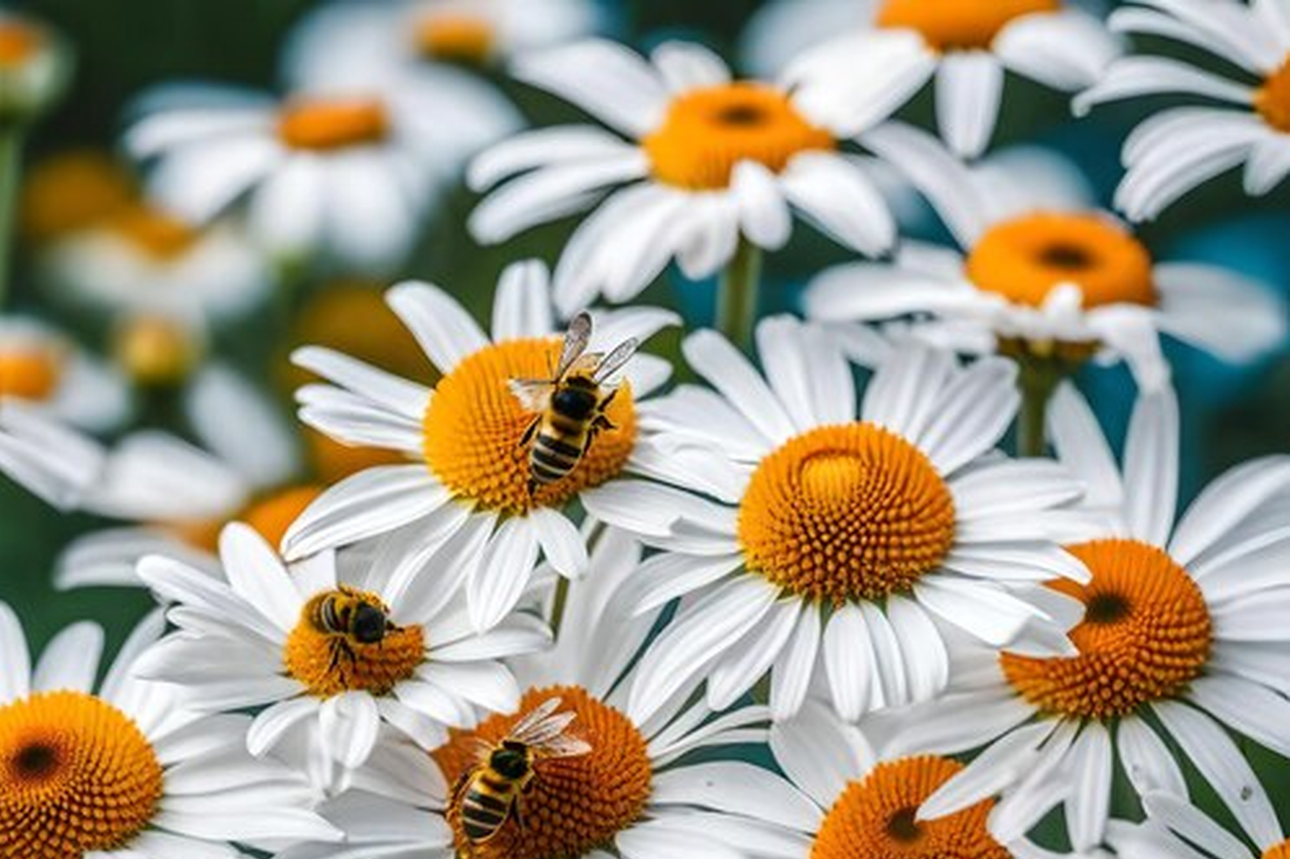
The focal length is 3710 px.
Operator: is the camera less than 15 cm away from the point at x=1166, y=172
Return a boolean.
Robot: False
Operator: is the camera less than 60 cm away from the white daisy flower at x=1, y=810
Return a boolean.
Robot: True
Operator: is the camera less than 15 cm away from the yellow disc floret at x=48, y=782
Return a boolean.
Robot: False
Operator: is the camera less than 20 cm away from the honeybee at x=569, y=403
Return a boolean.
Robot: False
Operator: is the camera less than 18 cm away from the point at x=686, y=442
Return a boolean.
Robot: False
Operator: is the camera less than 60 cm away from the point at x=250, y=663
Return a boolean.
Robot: True
